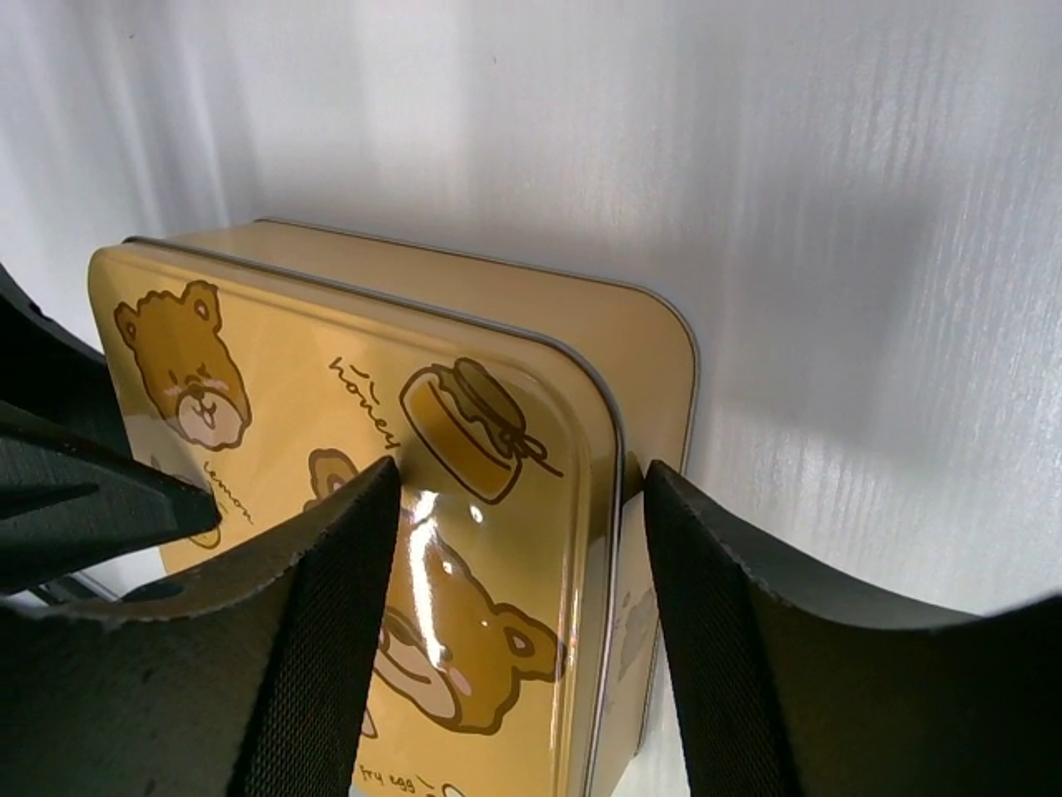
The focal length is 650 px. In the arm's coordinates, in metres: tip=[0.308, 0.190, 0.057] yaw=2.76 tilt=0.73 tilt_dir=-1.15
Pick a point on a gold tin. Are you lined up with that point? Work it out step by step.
Gold tin: at (282, 352)
Where the gripper would land, going straight down: (521, 476)
Gap right in the picture ~ -0.057 m
Gap up in the picture ~ 0.024 m
Picture right, in the arm's axes = (cos(yaw), sin(yaw)) = (cos(2.76), sin(2.76)) = (-0.928, 0.372)
Picture up, in the arm's axes = (-sin(yaw), cos(yaw)) = (-0.372, -0.928)
Move = gap right * picture right + gap up * picture up = -0.057 * (-0.928, 0.372) + 0.024 * (-0.372, -0.928) = (0.044, -0.043) m
New position = tip + move = (0.308, 0.190) + (0.044, -0.043) = (0.352, 0.147) m
Distance to move = sqrt(0.044**2 + (-0.043)**2) = 0.062 m
Lined up (within 0.02 m)? 0.062 >= 0.02, so no
